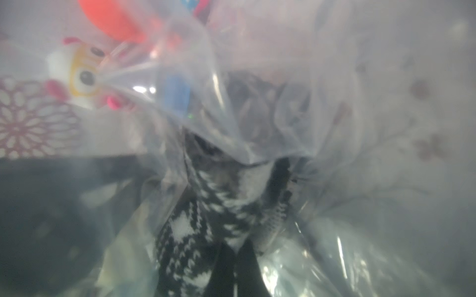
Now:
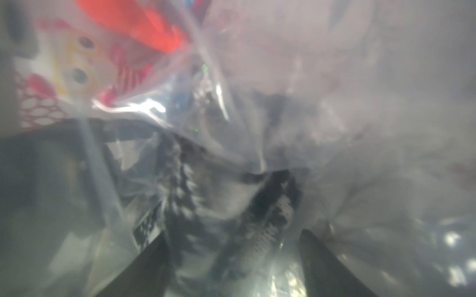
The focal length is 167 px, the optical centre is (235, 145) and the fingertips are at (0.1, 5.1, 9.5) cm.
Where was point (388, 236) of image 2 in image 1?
[363, 206]
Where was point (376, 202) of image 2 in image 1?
[354, 178]
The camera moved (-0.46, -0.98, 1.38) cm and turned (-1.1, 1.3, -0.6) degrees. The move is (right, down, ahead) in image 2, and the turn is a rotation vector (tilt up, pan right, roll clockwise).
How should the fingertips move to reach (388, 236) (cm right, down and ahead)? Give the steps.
Match in image 1: (363, 206)
Lens distortion: small
Without the rotation = (363, 206) rotated by (1.1, -1.3, 0.6) degrees = (356, 203)
Parallax in y = 203 - 236 = -33 px
Pixels from centre = 203 - 145 = 58 px
Depth = (focal length · move down - pixels from centre · move ahead) / parallax = (167 · (-0.98) - 58 · 1.38) / (-33) = (-163.66 - 80.04) / (-33) = -243.7 / (-33) = 7.4 cm
Right of the camera ≈ 6.8 cm
Down from the camera ≈ 3.8 cm
From the fingertips = (right, down, depth) - fingertips = (6.8, 3.8, 7.4) - (0.1, 5.1, 9.5) = (6.7, -1.3, -2.1) cm
If I closed now, would that point be between the fingertips? no
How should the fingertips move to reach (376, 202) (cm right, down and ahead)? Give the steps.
Match in image 1: (354, 178)
Lens distortion: small
Without the rotation = (354, 178) rotated by (1.1, -1.3, 0.6) degrees = (348, 175)
Parallax in x = 348 - 376 = -28 px
Pixels from centre = 348 - 235 = 113 px
Depth = (focal length · move right - pixels from centre · move ahead) / parallax = (167 · (-0.46) - 113 · 1.38) / (-28) = (-76.82 - 155.94) / (-28) = -232.76 / (-28) = 8.3 cm
Right of the camera ≈ 7.0 cm
Down from the camera ≈ 2.6 cm
From the fingertips = (right, down, depth) - fingertips = (7.0, 2.6, 8.3) - (0.1, 5.1, 9.5) = (6.9, -2.5, -1.2) cm
If I closed now, would that point be between the fingertips? no
